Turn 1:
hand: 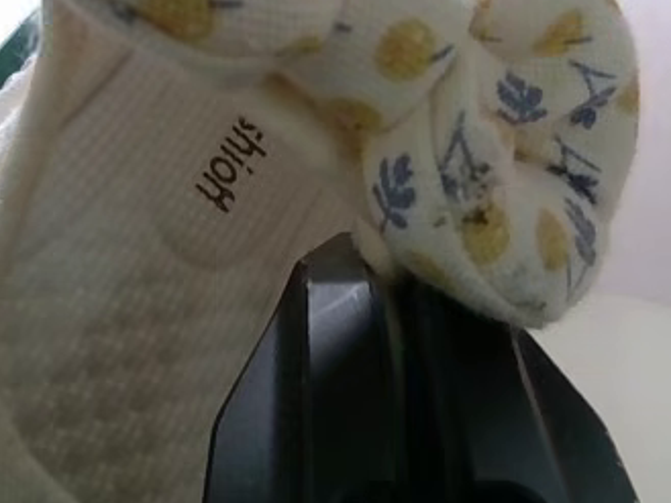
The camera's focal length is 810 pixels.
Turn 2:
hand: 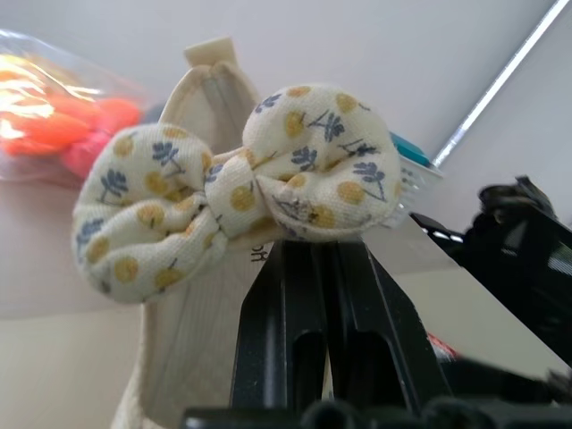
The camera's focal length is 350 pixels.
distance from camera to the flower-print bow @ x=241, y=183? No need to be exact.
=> 68 millimeters
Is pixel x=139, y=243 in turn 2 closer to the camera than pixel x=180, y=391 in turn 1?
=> Yes
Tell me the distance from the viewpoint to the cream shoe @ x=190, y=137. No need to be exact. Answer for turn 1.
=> 97 millimeters
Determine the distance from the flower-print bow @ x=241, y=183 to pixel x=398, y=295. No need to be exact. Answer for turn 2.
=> 36 millimeters
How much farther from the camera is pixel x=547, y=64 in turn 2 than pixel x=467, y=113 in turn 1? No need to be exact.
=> 761 millimeters
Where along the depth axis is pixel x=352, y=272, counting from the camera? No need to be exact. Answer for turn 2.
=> 68 millimeters
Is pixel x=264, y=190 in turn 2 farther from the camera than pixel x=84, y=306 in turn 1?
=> No
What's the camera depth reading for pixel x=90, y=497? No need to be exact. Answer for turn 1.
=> 81 millimeters
